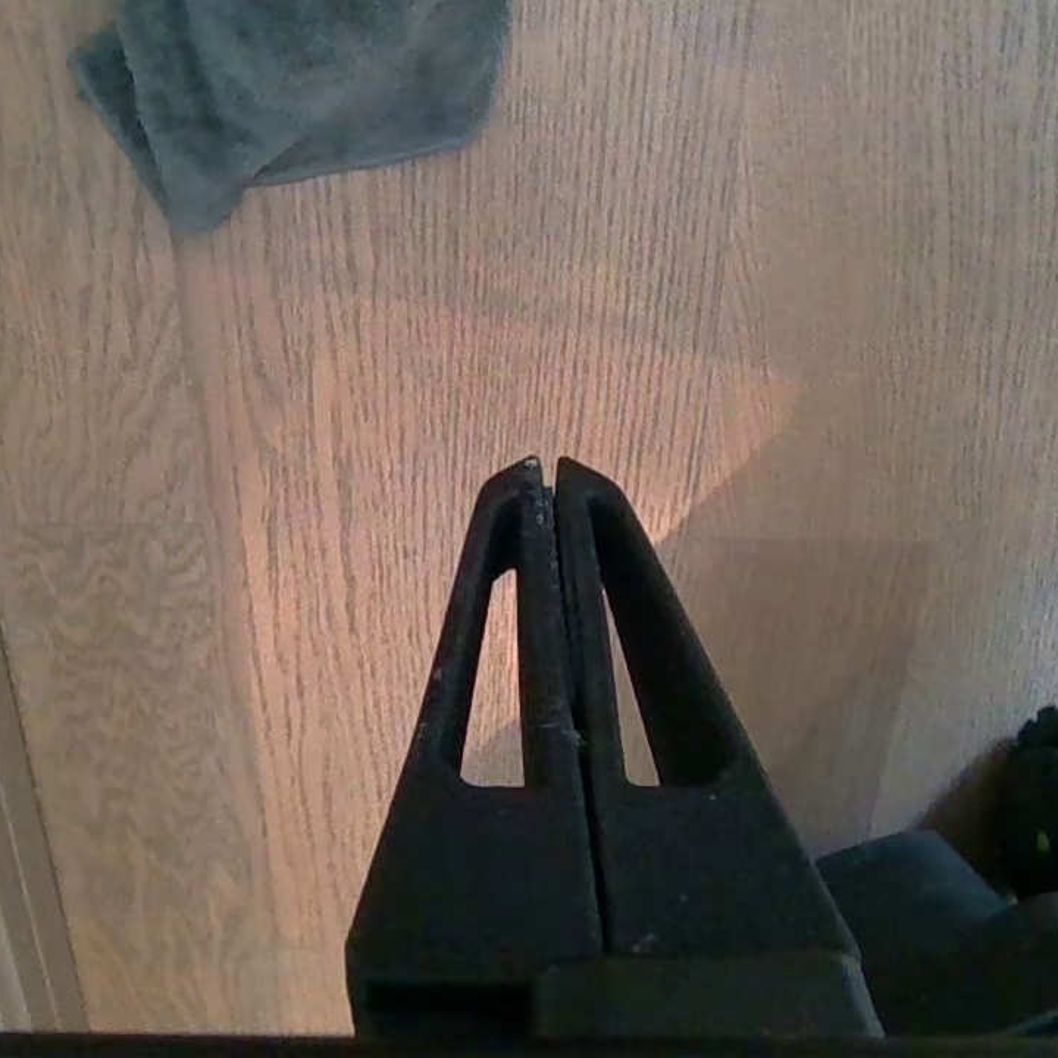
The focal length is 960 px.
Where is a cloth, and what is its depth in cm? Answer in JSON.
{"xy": [291, 88], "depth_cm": 38.7}
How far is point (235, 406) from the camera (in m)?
0.47
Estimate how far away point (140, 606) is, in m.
0.52
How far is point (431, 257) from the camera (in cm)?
44.4
